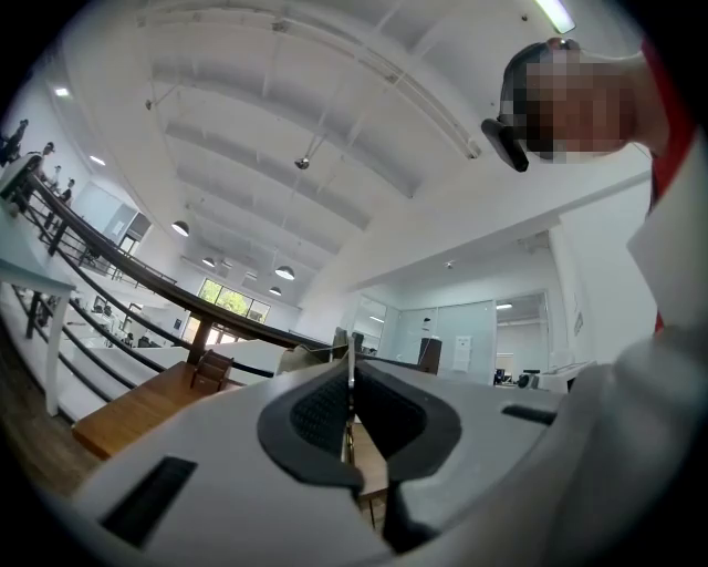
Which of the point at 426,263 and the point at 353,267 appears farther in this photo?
the point at 353,267

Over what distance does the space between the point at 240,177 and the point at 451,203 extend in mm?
4320

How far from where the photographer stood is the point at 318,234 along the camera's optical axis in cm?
466.5

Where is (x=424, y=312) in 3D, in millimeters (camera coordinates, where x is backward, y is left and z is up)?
(-3965, -1789, -798)

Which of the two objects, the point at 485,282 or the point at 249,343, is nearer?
the point at 249,343

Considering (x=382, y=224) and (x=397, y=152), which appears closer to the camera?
(x=397, y=152)

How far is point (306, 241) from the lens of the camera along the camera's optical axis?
16.023 ft

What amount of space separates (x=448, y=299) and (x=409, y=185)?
8.475 ft

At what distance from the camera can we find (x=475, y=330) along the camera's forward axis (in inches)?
108.24

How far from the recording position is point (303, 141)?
228.7 cm

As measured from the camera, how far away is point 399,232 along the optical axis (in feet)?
8.82

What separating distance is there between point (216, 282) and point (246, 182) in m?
4.41

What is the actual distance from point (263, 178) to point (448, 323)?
519.0 centimetres

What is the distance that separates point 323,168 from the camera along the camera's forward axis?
2.78m

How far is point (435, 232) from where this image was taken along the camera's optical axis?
196.9cm

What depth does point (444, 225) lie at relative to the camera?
1.86 m

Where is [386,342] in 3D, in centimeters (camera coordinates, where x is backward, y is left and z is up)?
(-436.1, -91.8, -169.0)
